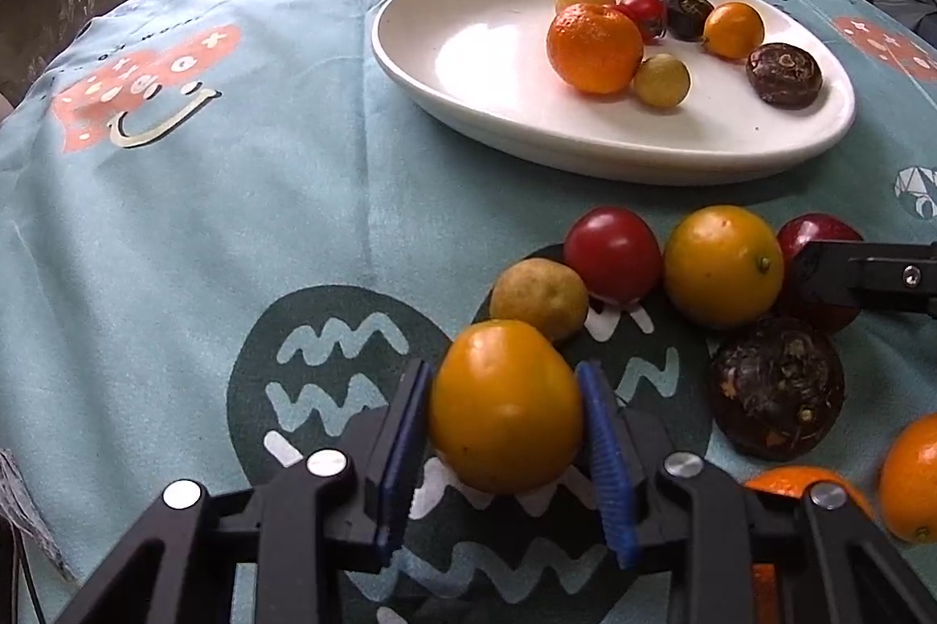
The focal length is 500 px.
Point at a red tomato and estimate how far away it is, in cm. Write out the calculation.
Location: (612, 248)
Opposite edges: (584, 216), (647, 293)
Size in pixels = √((647 - 584)² + (293 - 216)²) = 99 px
True size ≈ 3.0 cm
Depth = focal length × true size / size in pixels = 500 × 3.0 / 99 = 15.2 cm
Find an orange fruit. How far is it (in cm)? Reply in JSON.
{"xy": [594, 42], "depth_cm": 20.3}
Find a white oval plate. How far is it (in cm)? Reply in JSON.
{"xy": [460, 38], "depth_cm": 26.3}
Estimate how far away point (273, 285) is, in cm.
15.6
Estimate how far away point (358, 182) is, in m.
0.19
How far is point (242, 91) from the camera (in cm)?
23.5
